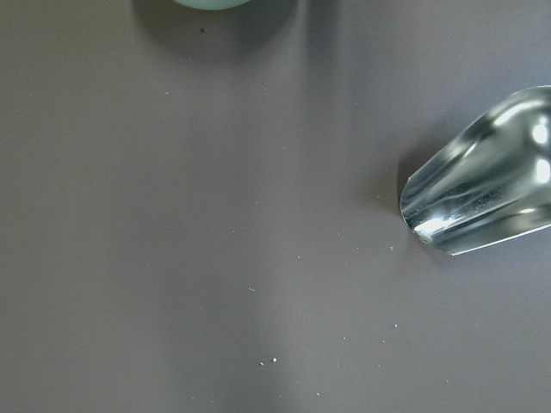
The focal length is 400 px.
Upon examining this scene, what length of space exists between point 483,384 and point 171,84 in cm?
35.3

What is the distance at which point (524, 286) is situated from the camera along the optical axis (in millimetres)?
322

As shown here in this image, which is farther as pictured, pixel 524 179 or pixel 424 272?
pixel 424 272

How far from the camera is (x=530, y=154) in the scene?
0.29 meters

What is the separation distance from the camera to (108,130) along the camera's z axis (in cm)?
32.8

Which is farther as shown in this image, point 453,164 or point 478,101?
point 478,101

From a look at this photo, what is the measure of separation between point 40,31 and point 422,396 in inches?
17.09

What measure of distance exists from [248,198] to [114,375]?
0.603 ft

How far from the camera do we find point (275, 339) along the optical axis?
326 mm

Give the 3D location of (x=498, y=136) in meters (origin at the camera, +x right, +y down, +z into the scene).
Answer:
(0.161, -0.050, 0.290)

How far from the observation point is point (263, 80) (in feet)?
1.07

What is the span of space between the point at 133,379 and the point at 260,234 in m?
0.16

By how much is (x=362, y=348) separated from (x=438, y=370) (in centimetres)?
6.4

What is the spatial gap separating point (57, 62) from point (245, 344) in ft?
0.92

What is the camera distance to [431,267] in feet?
1.06

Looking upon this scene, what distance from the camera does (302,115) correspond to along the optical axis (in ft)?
1.06

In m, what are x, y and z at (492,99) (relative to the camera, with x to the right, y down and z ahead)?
(0.174, -0.086, 0.321)

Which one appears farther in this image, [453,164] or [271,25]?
[271,25]

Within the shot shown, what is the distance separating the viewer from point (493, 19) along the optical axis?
12.62 inches

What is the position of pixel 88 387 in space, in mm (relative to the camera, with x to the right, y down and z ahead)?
(-156, 152, 329)

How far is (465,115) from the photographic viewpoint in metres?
0.32
